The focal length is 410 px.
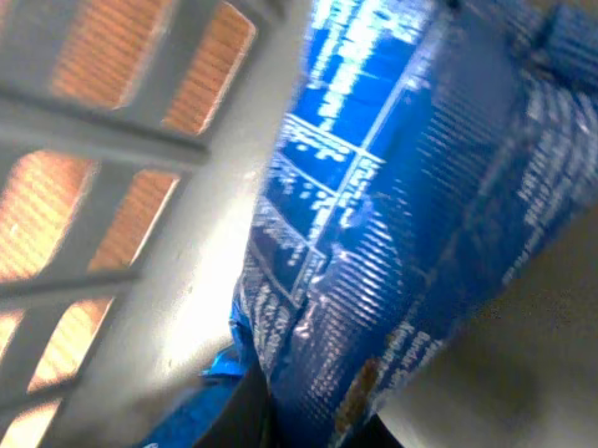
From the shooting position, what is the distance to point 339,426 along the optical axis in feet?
0.198

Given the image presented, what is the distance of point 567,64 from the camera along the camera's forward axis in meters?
0.061

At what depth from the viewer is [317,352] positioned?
68 mm

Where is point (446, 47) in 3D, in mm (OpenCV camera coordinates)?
(22, -26, 60)

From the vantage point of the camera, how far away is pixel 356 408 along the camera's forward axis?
2.52 inches

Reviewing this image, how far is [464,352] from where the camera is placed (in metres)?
0.089

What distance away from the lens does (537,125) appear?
57mm

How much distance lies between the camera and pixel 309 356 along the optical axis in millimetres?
69

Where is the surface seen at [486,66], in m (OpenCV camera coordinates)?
(0.027, -0.023, 0.059)

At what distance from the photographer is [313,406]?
0.220 ft

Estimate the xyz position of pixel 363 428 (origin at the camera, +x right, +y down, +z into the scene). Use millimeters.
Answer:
(9, 30, 59)

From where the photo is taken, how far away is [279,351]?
7.2cm
